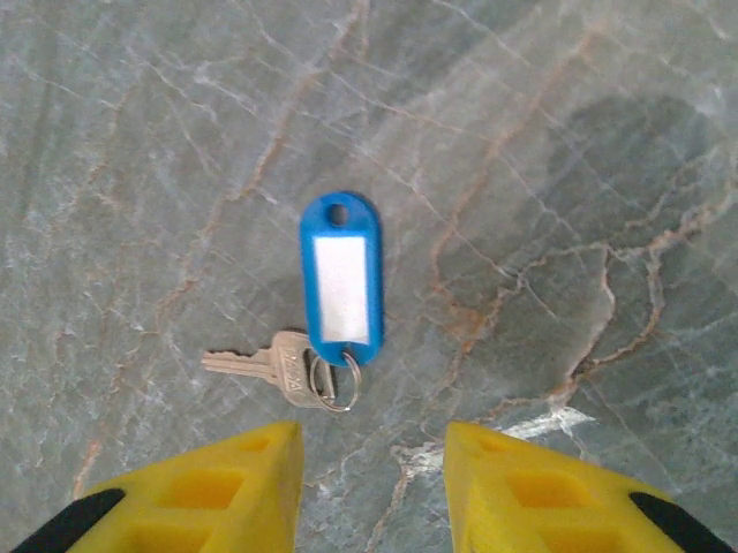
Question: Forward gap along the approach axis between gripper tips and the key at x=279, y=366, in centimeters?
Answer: 4.3 cm

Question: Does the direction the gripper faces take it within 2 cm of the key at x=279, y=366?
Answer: No

